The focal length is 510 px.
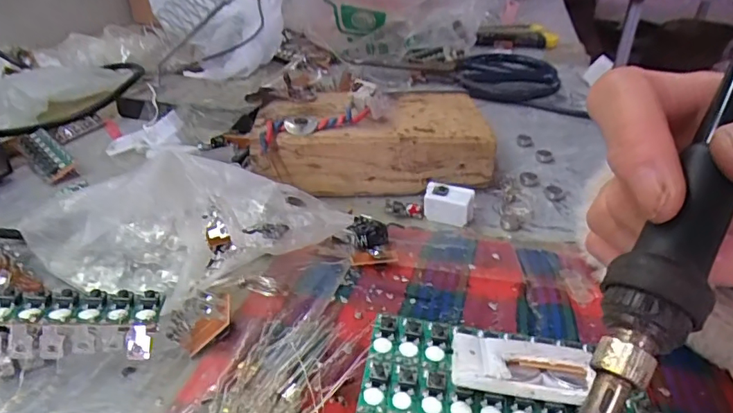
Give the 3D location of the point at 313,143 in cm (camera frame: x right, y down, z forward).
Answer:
(-3.0, -3.6, 28.9)

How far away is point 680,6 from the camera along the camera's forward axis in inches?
59.75

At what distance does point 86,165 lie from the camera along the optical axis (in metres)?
0.335

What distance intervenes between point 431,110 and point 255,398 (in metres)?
0.224

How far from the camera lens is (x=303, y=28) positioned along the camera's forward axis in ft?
1.781

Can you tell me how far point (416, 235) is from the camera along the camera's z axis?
0.894 feet

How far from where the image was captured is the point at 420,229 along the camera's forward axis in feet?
0.912

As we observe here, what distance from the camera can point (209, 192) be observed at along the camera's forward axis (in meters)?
0.229

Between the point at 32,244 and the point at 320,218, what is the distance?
139 mm

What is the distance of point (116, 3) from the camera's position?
0.720 metres

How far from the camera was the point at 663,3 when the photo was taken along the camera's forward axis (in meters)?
1.446

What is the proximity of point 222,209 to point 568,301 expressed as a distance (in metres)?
0.159

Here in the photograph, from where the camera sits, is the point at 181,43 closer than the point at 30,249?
No

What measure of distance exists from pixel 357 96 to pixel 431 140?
0.166ft

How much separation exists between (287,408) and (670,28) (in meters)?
2.334

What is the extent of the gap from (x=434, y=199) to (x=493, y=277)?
0.059 m

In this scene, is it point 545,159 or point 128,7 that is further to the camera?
point 128,7

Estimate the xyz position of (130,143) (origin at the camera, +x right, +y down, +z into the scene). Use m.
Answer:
(-0.162, -0.044, 0.351)

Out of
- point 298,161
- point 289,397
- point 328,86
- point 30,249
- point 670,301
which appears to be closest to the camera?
point 670,301

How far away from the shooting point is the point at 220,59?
464 mm

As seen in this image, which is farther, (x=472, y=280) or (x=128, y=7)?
(x=128, y=7)

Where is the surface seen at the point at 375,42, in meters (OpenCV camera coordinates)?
(0.009, -0.172, 0.535)

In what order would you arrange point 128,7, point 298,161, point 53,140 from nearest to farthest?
point 298,161 < point 53,140 < point 128,7
